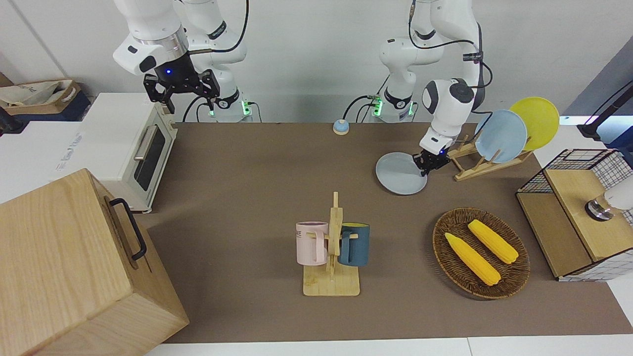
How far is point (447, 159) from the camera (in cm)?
103.2
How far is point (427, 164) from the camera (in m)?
1.040
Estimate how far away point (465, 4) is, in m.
0.823
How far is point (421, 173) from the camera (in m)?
1.089
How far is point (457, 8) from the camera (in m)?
0.823
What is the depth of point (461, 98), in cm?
81.9
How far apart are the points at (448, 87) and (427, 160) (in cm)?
26.4
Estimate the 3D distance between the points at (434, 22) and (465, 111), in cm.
27.7
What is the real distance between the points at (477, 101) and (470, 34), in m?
0.191
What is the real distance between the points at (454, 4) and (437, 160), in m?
0.462
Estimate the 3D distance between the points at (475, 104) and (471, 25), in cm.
22.2
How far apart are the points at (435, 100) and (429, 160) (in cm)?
21.5
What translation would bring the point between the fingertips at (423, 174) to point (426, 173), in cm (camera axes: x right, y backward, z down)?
0.3, 2.1, -0.5
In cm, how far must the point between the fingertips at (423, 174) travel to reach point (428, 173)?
2.4
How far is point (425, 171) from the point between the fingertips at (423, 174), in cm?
3.4
